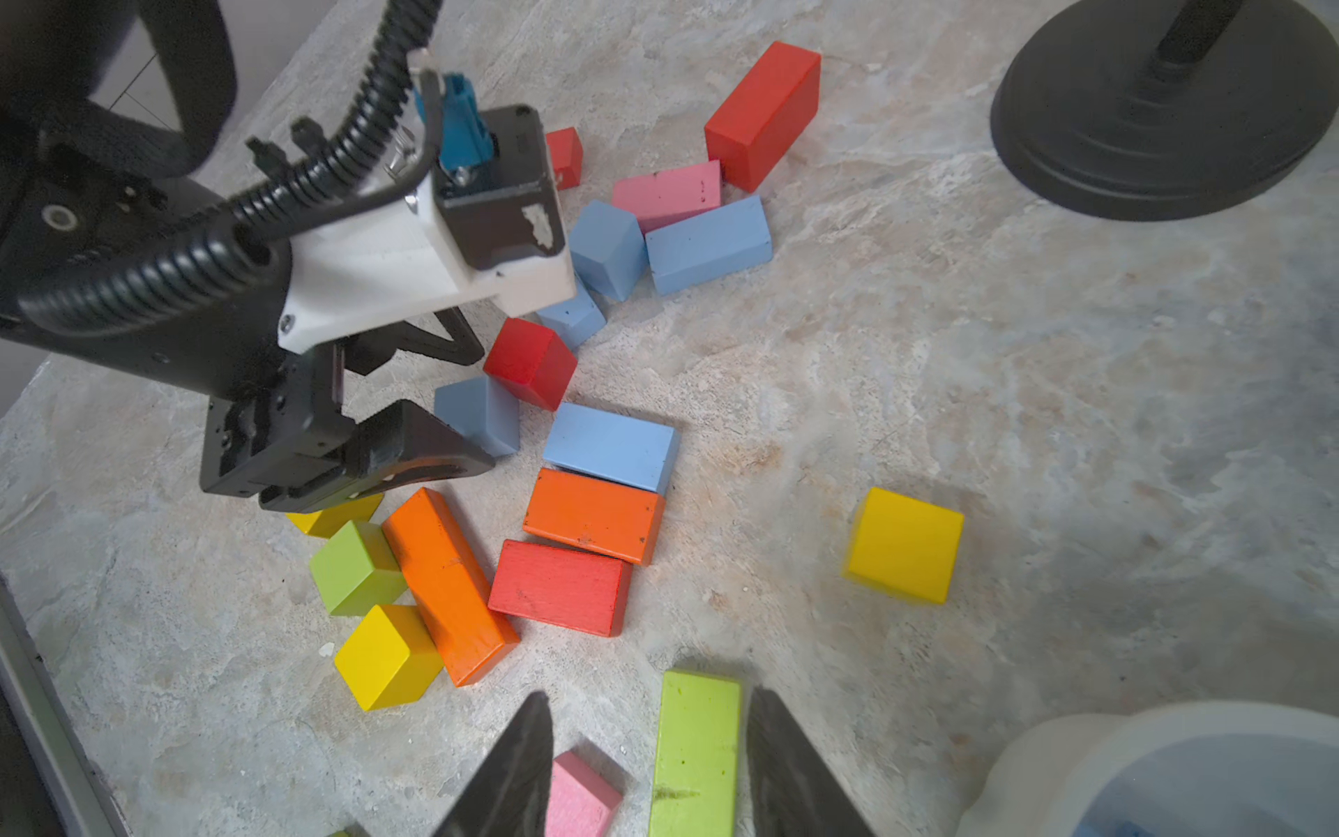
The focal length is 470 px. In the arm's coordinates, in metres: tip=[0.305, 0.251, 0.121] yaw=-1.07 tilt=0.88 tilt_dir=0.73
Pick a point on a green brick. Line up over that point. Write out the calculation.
Green brick: pixel (696, 754)
Going straight down, the gripper lands at: (718, 684)
Gap right in the image ≈ -0.009 m
Gap up in the image ≈ -0.022 m
Image right, in the arm's axes = (cos(yaw), sin(yaw)) = (cos(-1.07), sin(-1.07)) = (0.480, -0.877)
Image up, in the arm's axes = (-sin(yaw), cos(yaw)) = (0.877, 0.480)
Move = gap right * image right + gap up * image up = -0.009 * (0.480, -0.877) + (-0.022) * (0.877, 0.480) = (-0.024, -0.003) m
Goal = tip + move = (0.305, 0.251) + (-0.024, -0.003) = (0.281, 0.248) m
Length of the move = sqrt((-0.024)^2 + (-0.003)^2) = 0.024 m
Lined up to begin with (within 0.02 m)? 0.024 >= 0.02, so no
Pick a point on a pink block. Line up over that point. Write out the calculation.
Pink block: pixel (579, 794)
Going straight down, the gripper lands at: (718, 684)
Gap right in the image ≈ -0.055 m
Gap up in the image ≈ -0.037 m
Image right, in the arm's axes = (cos(yaw), sin(yaw)) = (cos(-1.07), sin(-1.07)) = (0.480, -0.877)
Image up, in the arm's axes = (-sin(yaw), cos(yaw)) = (0.877, 0.480)
Move = gap right * image right + gap up * image up = -0.055 * (0.480, -0.877) + (-0.037) * (0.877, 0.480) = (-0.059, 0.030) m
Goal = tip + move = (0.305, 0.251) + (-0.059, 0.030) = (0.246, 0.281) m
Length of the move = sqrt((-0.059)^2 + 0.030^2) = 0.066 m
Lined up to begin with (within 0.02 m)? 0.066 >= 0.02, so no
